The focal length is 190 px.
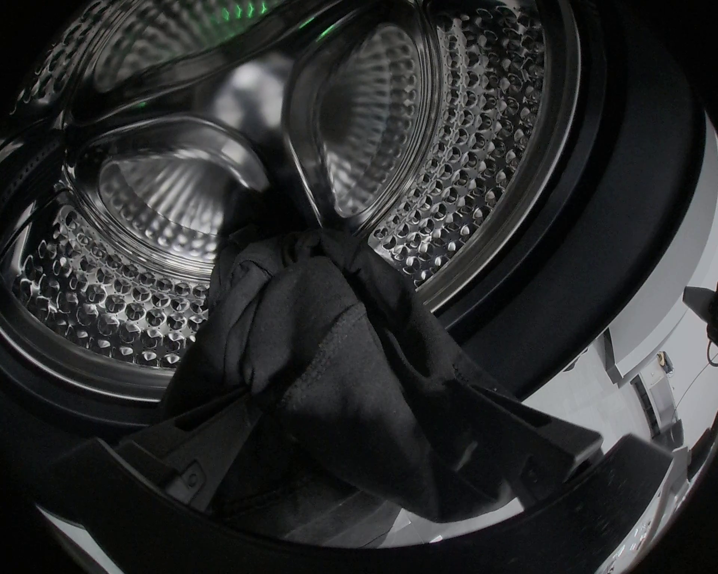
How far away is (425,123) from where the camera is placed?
240 millimetres

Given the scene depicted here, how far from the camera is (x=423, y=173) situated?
26.9cm

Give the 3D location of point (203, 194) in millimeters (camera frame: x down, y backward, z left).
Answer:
(-112, -184, 188)

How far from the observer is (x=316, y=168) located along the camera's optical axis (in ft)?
0.730

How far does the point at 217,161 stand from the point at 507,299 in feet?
0.981

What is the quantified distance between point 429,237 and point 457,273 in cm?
13.8

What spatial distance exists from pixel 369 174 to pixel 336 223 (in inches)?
3.72

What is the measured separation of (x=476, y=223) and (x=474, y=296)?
0.442 feet

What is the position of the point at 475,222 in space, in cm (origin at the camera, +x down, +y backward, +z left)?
(-7.5, -20.3, -13.9)

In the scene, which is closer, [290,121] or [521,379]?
[521,379]

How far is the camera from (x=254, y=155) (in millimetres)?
180

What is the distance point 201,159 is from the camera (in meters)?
0.155

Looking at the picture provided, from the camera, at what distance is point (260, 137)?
0.167 metres

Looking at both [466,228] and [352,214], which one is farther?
[352,214]

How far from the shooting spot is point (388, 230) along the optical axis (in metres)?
0.308

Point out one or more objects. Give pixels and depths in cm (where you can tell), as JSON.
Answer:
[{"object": "drum", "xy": [464, 150], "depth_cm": 20.9}, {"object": "dark garment", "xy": [337, 359]}]

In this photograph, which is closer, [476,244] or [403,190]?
[476,244]

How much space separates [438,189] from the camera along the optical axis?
25.0cm
